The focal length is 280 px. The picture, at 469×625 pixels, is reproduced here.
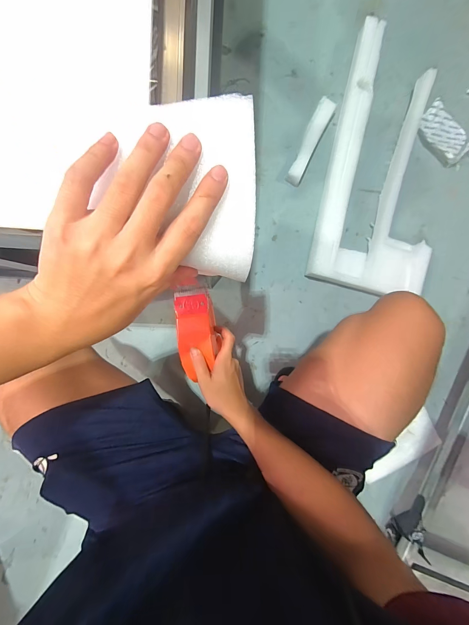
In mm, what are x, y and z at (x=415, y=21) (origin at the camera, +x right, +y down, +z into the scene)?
(519, -838, 793)

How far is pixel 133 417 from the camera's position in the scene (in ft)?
1.54

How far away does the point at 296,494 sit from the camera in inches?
14.42

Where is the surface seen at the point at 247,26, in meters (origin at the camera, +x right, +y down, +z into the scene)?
(0.035, -0.771, 0.745)

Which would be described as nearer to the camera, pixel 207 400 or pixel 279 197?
pixel 207 400

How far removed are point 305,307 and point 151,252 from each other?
0.67m

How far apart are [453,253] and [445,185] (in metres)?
0.20

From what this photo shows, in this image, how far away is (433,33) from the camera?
2.621ft

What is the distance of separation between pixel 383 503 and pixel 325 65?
1248mm

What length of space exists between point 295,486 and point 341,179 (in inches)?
28.72

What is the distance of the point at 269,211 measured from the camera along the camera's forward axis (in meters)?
0.77

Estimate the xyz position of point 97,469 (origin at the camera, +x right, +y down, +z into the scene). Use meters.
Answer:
(-0.199, 0.229, 0.403)

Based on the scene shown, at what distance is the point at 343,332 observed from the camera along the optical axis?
1.558 ft

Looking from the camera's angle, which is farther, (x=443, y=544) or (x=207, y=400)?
(x=443, y=544)

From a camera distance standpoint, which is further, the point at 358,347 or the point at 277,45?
the point at 277,45

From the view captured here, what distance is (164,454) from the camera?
451 millimetres

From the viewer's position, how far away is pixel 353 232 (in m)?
0.79

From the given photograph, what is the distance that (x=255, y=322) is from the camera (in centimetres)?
78.3

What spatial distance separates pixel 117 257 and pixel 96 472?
372mm

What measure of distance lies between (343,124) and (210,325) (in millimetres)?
680

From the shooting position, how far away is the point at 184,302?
47.1 centimetres
